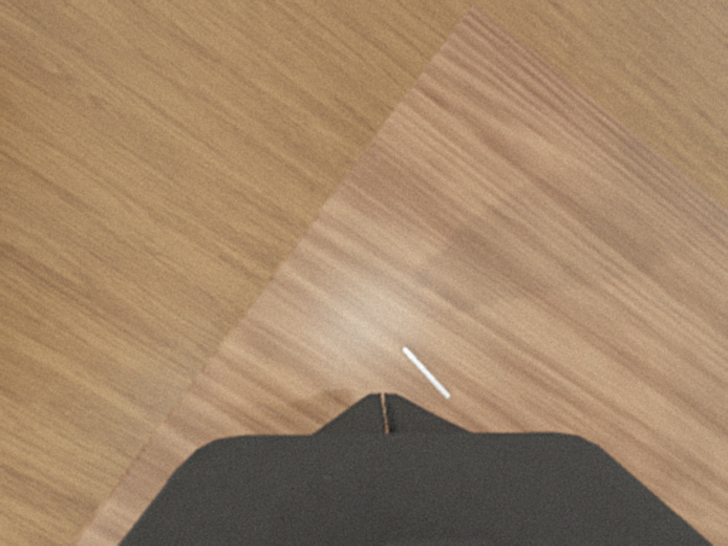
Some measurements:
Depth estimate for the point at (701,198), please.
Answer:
29.2 centimeters
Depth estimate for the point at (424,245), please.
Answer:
20.8 centimeters
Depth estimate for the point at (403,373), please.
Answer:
18.7 centimeters
